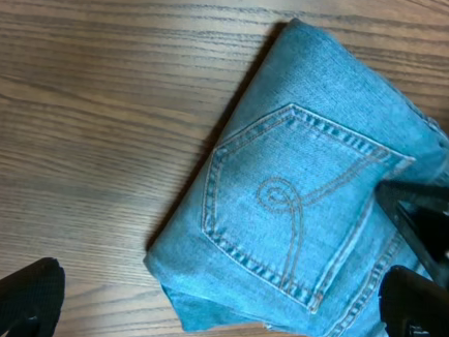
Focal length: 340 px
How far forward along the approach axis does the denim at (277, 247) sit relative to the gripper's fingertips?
Approximately 124mm.
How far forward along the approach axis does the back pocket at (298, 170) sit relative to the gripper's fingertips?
Approximately 137mm.
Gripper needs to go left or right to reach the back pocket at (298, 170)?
Should be right.
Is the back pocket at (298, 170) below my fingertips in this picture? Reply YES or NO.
NO.
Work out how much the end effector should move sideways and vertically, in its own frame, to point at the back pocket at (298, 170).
The gripper should go 52mm right and 38mm down.
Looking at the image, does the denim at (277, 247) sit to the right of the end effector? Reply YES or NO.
YES.
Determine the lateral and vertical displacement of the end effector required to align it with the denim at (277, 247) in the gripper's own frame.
You'd move 40mm right and 96mm down.
